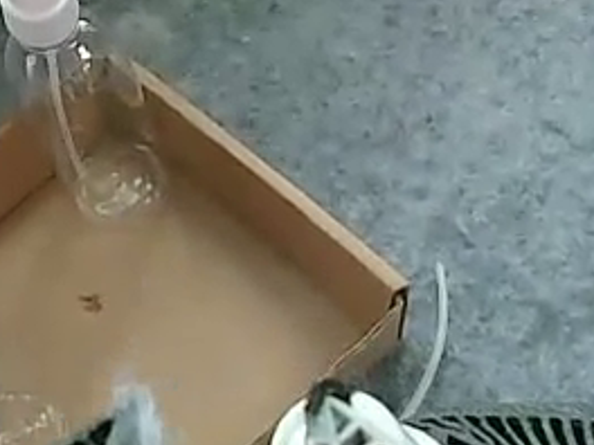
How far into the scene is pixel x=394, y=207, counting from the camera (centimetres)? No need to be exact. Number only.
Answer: 38
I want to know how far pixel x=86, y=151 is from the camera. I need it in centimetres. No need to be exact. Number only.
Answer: 37
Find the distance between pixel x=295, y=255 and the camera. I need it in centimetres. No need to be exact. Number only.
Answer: 35
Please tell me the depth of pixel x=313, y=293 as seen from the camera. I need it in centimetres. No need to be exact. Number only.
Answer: 36
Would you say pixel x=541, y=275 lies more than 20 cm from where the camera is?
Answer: Yes
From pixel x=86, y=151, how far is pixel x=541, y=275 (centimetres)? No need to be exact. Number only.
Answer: 17
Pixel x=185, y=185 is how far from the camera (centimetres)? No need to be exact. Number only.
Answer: 38
